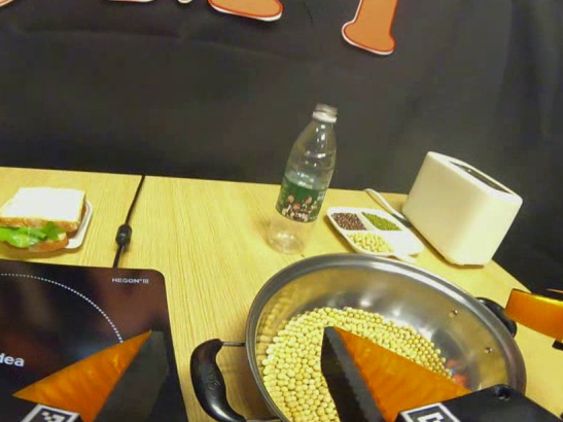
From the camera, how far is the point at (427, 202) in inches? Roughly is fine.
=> approximately 23 inches
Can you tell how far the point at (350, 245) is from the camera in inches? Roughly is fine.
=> approximately 20 inches
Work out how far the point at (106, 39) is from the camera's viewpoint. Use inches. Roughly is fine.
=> approximately 19 inches
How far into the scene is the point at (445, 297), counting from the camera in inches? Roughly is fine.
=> approximately 13 inches
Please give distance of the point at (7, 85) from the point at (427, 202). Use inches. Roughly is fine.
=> approximately 34 inches
